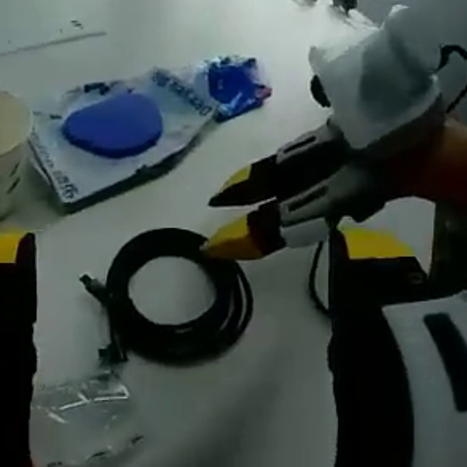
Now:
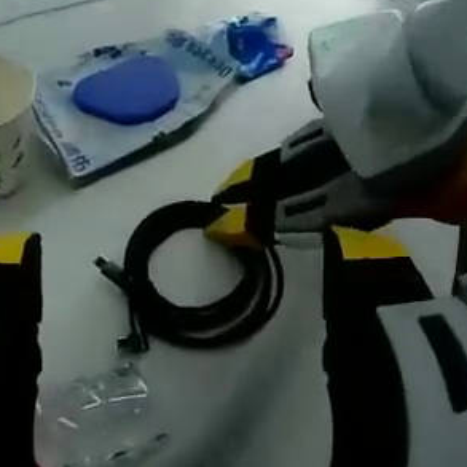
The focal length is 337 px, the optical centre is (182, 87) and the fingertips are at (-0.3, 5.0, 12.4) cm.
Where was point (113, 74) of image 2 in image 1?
[101, 109]
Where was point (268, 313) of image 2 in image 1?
[237, 333]
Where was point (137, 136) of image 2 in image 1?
[122, 168]
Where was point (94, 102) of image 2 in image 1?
[83, 135]
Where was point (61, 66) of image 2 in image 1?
[53, 99]
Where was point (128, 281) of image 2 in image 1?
[109, 297]
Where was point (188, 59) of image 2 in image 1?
[171, 98]
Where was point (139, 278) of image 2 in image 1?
[120, 295]
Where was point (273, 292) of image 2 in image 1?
[242, 314]
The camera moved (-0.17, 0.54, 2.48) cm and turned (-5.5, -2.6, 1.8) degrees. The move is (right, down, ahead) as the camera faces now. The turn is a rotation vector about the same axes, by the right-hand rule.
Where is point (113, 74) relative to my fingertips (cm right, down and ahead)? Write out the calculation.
Same point in image 1: (101, 109)
Lens distortion: small
Without the rotation = (101, 109) rotated by (5.5, 2.6, -1.8) degrees = (117, 79)
Parallax in y = 79 − 74 = 5 px, too small to triangulate
Estimated depth ≈ 31.6 cm
Right of the camera = (x − centre x) × depth / focal length = (113 − 182) × 31.6 / 337 = -6.5 cm
Down from the camera = (y − centre y) × depth / focal length = (74 − 87) × 31.6 / 337 = -1.2 cm
Offset = (right, down, depth) − fingertips = (-6.5, -1.2, 31.6) − (-0.3, 5.0, 12.4) = (-6.2, -6.2, 19.2) cm
Would the fingertips close on that exact spot? no
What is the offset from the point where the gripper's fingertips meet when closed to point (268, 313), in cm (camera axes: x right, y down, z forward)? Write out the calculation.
Same point in image 1: (237, 333)
Lens distortion: too large to triangulate
Estimated depth ≈ 17.3 cm
Right of the camera ≈ 5.4 cm
Down from the camera ≈ 14.3 cm
Offset = (right, down, depth) − fingertips = (5.4, 14.3, 17.3) − (-0.3, 5.0, 12.4) = (5.7, 9.3, 4.9) cm
Would the fingertips close on that exact spot? no
